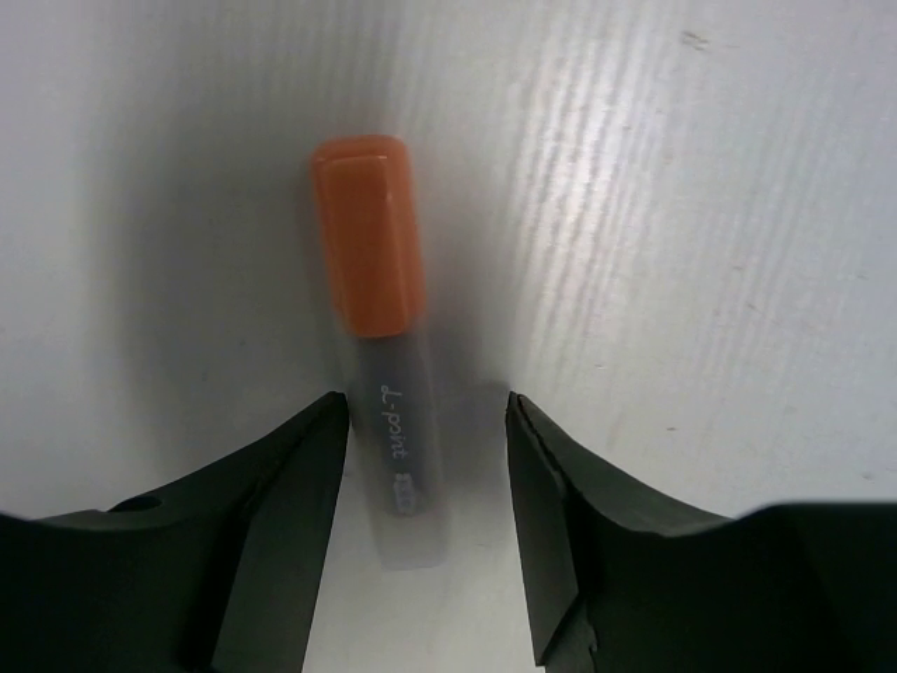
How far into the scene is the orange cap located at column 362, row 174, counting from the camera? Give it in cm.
12.1 cm
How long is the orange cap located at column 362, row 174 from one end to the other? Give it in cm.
4.5 cm
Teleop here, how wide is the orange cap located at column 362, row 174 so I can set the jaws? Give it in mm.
22 mm
